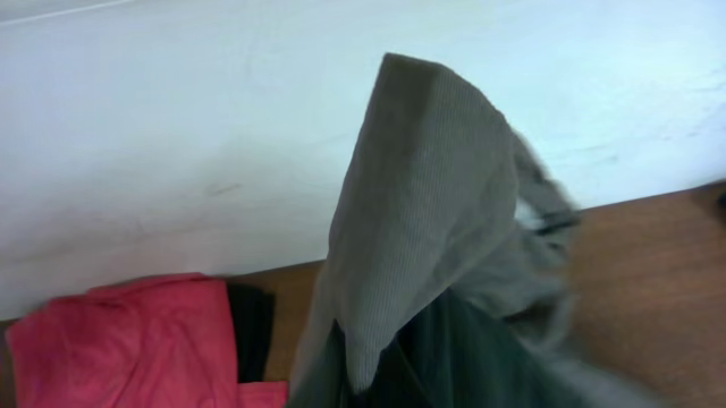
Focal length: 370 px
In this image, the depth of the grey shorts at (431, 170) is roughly 0.093 metres.
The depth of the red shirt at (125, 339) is 0.452 metres.
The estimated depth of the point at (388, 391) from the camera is 0.059 metres.
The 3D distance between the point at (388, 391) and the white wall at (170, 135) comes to 0.335 metres.
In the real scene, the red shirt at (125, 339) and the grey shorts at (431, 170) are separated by 0.507 metres, point to point.
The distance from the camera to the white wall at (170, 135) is 0.328 metres.
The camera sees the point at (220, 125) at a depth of 0.328 metres.
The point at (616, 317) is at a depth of 0.423 metres.
